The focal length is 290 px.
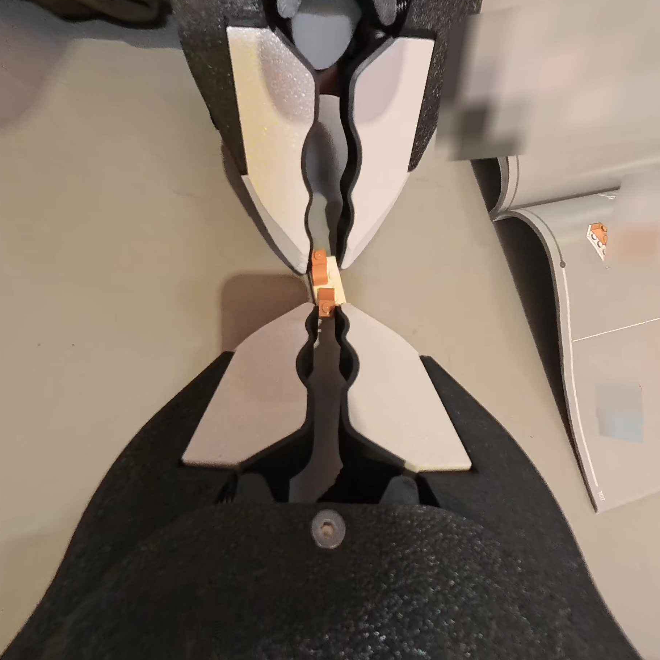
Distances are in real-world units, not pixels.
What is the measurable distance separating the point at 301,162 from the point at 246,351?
75mm

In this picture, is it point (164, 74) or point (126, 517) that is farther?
point (164, 74)

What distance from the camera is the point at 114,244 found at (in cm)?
15.7

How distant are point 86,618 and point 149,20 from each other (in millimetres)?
283

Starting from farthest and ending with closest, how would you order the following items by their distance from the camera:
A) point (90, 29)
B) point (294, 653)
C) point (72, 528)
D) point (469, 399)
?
1. point (90, 29)
2. point (72, 528)
3. point (469, 399)
4. point (294, 653)

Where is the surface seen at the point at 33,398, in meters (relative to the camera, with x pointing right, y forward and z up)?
(-0.143, 0.141, -0.033)

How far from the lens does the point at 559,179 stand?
0.573 ft

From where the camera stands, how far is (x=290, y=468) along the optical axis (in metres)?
0.073

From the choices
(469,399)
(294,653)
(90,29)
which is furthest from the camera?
(90,29)

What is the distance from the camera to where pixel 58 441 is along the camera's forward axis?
13.9 centimetres

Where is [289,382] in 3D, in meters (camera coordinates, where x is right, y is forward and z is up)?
(-0.011, 0.085, -0.015)

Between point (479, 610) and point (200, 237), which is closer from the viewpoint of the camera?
point (479, 610)

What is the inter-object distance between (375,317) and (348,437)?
0.103 metres

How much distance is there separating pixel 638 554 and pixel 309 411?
21.9 cm

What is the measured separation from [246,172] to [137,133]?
4.40 inches

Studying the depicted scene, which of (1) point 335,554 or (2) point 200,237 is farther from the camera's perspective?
(2) point 200,237

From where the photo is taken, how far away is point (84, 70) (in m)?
0.170

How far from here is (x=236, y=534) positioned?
0.049 meters

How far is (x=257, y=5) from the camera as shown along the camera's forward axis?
0.082 metres

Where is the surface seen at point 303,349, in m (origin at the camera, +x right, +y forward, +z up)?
(-0.009, 0.098, -0.007)

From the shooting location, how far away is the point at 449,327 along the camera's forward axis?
172mm

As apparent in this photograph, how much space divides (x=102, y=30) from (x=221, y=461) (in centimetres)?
26.5

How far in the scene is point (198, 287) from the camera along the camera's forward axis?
0.158 meters
